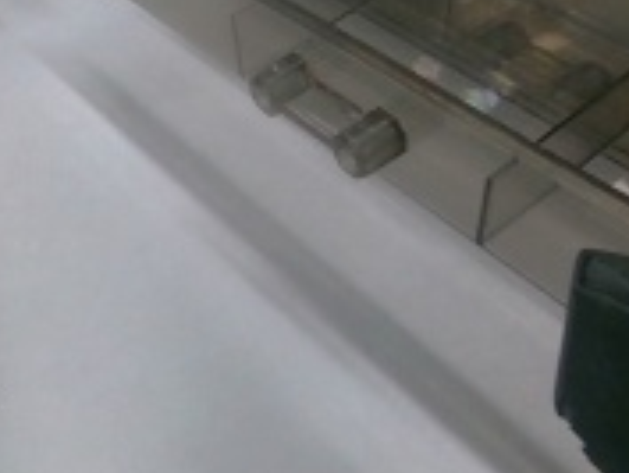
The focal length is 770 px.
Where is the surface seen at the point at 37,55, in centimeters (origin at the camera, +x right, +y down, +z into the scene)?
(-9.2, -6.0, 24.5)

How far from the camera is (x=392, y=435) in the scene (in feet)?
0.51

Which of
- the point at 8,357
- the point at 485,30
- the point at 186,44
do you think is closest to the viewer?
the point at 8,357

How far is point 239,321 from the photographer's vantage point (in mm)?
174

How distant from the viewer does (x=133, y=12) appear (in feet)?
0.86

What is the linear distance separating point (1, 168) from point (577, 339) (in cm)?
16.6

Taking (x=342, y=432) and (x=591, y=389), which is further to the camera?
(x=342, y=432)

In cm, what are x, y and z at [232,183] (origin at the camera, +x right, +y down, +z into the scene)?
(-2.2, -1.4, 20.4)

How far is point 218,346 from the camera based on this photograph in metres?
0.17

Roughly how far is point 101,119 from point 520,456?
0.474 feet

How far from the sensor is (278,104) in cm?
15.7

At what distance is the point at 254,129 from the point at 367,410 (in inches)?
3.63

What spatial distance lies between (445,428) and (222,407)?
0.04 metres

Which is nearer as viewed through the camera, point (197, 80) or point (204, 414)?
point (204, 414)

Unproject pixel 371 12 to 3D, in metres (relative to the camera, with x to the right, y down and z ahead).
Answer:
(0.017, -0.071, 0.251)

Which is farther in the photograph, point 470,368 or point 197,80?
point 197,80

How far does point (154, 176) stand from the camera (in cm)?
20.5

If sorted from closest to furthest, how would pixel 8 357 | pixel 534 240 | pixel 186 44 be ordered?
pixel 534 240 < pixel 8 357 < pixel 186 44

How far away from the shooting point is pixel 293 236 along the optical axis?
191 mm

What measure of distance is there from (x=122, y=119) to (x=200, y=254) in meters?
0.06

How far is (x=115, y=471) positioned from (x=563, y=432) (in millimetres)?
87

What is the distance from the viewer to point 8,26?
10.14 inches

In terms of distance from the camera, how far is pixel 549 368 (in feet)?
0.55
